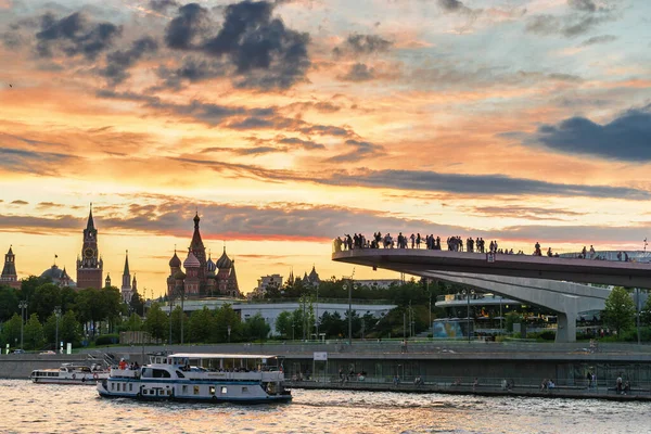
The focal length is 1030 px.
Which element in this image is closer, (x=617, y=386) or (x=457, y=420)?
(x=457, y=420)

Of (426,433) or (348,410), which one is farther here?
(348,410)

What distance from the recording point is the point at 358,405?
7569cm

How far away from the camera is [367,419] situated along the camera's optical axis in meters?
66.2

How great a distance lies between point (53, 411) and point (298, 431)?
23537 millimetres

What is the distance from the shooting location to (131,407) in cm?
7938

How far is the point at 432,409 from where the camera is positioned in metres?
71.5

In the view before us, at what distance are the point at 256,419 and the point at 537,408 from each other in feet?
64.2

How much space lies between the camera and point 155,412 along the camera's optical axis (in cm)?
7450

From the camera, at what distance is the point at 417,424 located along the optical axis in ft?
206

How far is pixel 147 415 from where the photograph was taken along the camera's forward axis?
73.1 meters

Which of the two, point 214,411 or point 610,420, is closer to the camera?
point 610,420

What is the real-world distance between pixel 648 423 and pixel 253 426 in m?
24.2

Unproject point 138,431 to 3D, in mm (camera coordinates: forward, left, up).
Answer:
(63406, 11565, -13242)

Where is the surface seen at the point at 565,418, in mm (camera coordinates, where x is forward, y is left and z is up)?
(64875, -15195, -12725)

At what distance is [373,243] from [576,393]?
1966 cm

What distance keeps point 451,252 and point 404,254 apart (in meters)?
3.87

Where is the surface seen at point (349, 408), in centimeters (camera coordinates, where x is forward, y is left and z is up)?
(7344, -175, -1371)

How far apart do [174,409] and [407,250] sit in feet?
70.3

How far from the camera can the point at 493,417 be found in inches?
2596

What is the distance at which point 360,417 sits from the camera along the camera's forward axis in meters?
67.6
